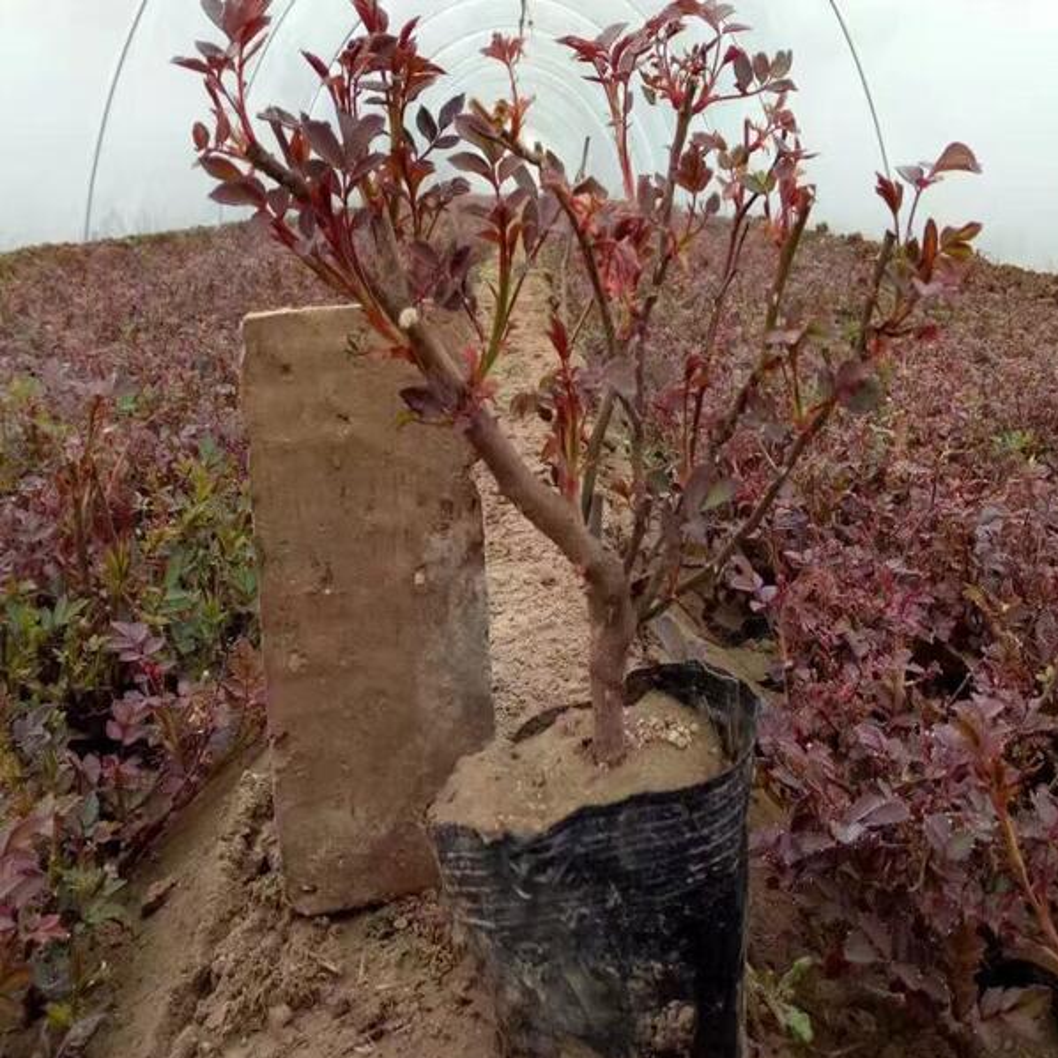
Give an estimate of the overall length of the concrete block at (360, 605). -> around 23.9 centimetres
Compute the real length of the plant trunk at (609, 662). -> Looks like 7.0 centimetres.
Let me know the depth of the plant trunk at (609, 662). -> I'd estimate 60.6 centimetres.
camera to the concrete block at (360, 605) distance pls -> 68.7 centimetres, roughly.
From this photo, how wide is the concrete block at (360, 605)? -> 8.8 centimetres
